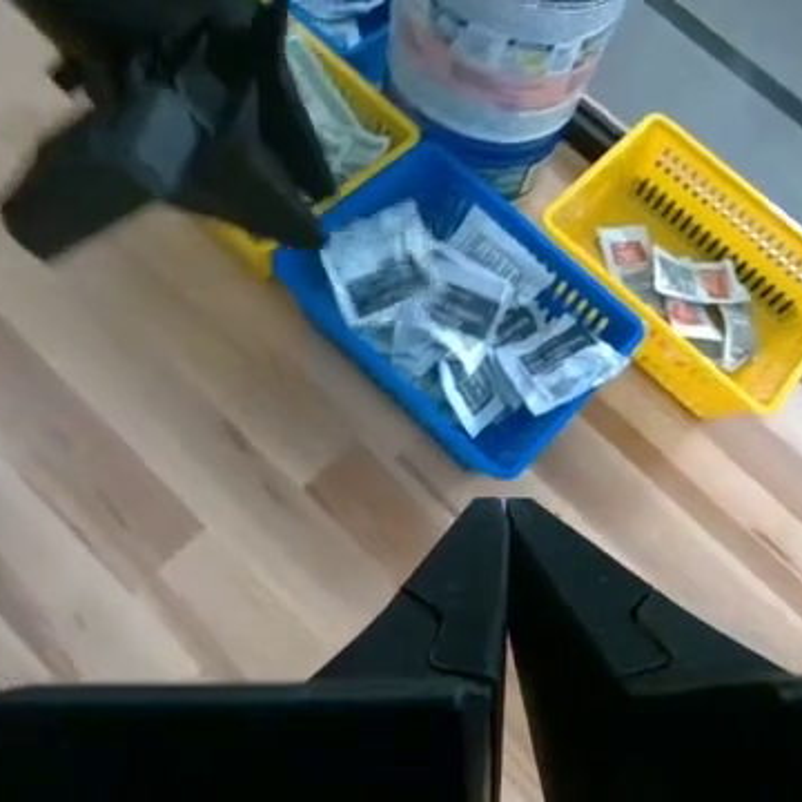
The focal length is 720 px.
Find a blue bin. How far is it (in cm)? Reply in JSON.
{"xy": [426, 179], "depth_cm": 38.7}
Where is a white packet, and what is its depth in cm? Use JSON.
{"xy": [486, 243], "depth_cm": 37.7}
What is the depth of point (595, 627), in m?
0.066
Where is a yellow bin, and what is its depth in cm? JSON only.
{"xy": [660, 186], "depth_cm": 43.2}
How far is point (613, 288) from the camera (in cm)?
36.5
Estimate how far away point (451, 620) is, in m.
0.067
